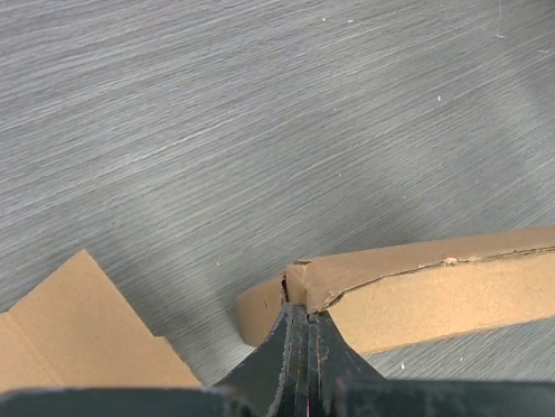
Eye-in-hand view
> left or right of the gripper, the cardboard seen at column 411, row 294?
right
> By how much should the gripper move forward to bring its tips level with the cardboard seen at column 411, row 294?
roughly 0.5 inches
